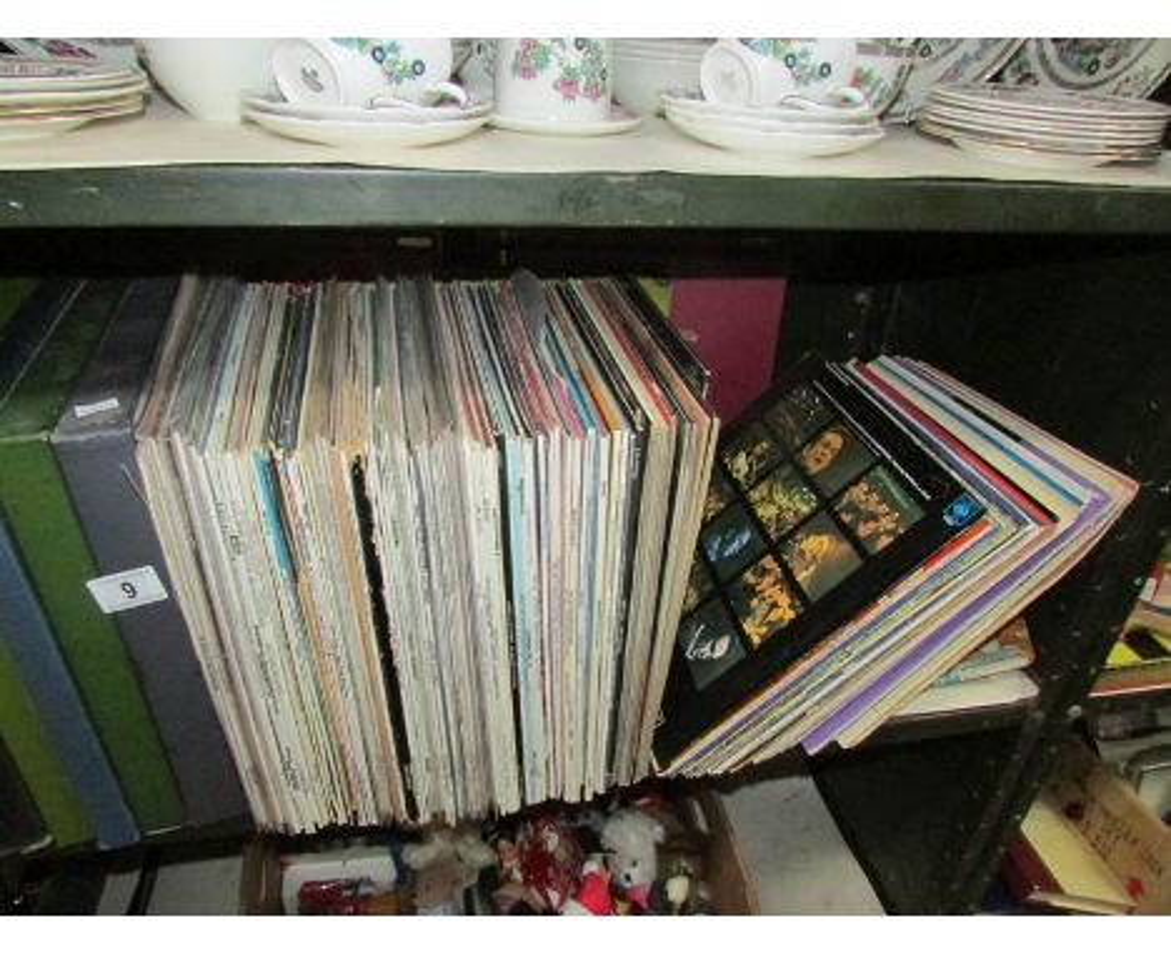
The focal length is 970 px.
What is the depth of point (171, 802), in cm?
71.0
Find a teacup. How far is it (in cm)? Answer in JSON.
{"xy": [364, 71], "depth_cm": 51.2}
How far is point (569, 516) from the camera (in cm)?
63.0
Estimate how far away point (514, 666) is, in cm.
69.2
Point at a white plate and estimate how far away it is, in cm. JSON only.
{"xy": [364, 113], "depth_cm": 50.2}
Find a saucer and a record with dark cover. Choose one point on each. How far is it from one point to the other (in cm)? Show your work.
Saucer: pixel (364, 131), depth ≈ 50.5 cm
Record with dark cover: pixel (796, 541), depth ≈ 76.2 cm
Gap across the image ≈ 36.5 cm
Depth gap = 76.2 - 50.5 = 25.7 cm
Total distance = √(gap across the image² + depth gap²) = √(36.5² + 25.7²) = 44.6 cm
